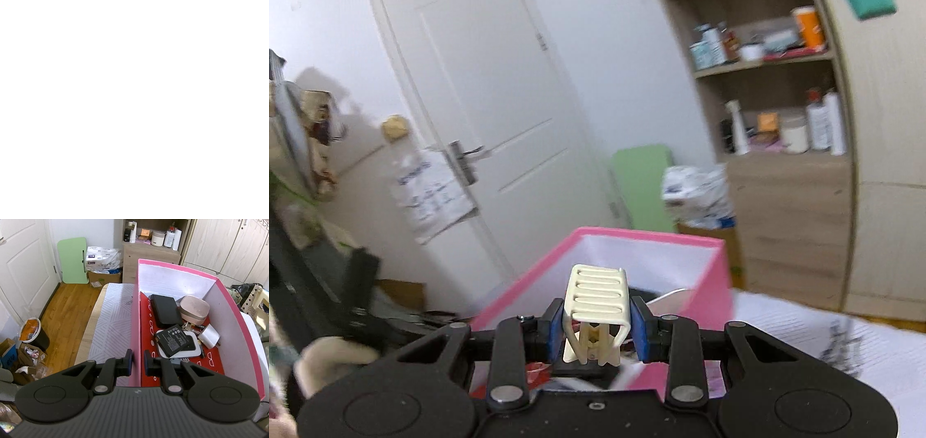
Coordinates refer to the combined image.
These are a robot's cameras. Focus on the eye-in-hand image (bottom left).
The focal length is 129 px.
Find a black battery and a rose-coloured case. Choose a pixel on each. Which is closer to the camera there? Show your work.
Black battery: at (171, 341), depth ~ 22.8 cm
Rose-coloured case: at (195, 309), depth ~ 27.9 cm
Compare the depths: 22.8 < 27.9
Closer: black battery
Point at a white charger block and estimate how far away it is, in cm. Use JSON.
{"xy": [209, 336], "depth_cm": 24.9}
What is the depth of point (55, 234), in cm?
86.5
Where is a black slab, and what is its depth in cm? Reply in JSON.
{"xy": [165, 311], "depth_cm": 26.9}
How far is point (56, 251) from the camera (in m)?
1.008
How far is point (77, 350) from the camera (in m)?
0.882
